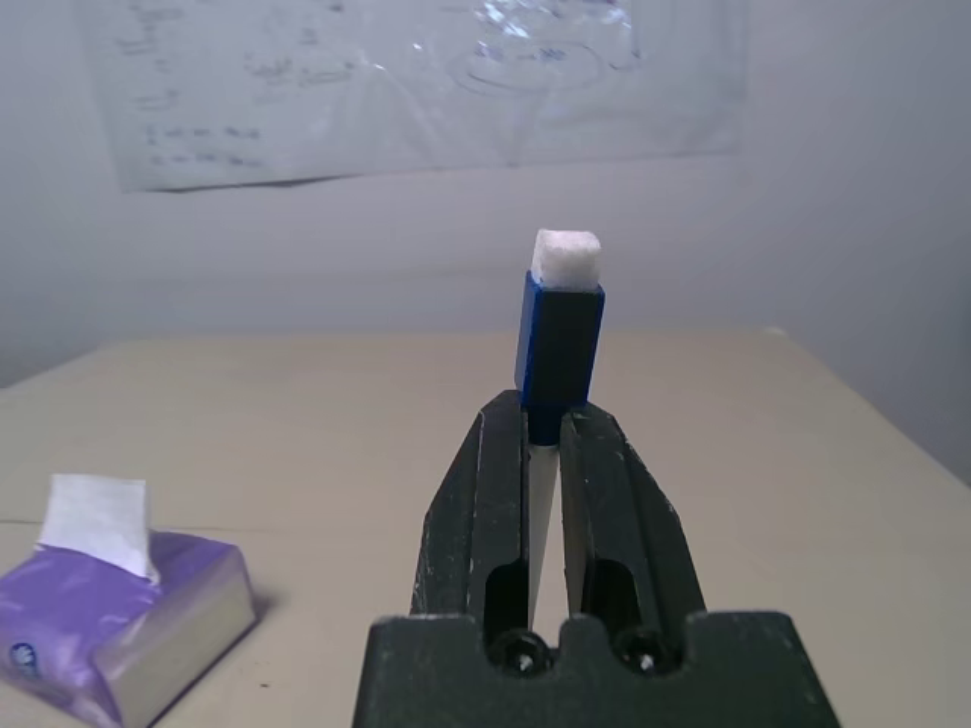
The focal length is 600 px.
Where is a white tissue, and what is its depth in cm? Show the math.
Position in the image: (96, 516)
Edges: (98, 558), (115, 479)
Apparent span = sqrt((115 - 98)^2 + (558 - 479)^2) = 81 px
Actual span: about 4.8 cm
Depth = focal length * actual span / apparent span = 600 * 4.8 / 81 = 35.6 cm
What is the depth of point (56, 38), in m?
1.310
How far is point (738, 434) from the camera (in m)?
0.649
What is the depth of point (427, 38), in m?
1.213
